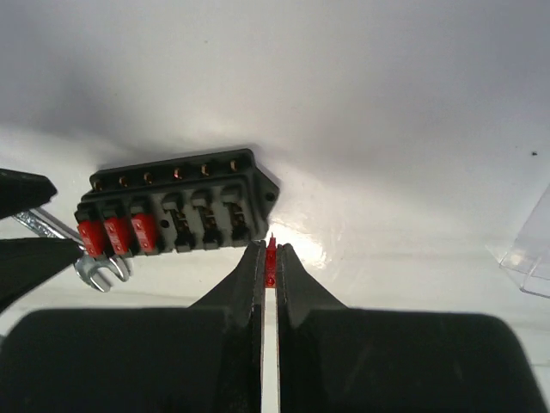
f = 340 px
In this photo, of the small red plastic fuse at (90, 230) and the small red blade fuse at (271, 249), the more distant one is the small red plastic fuse.
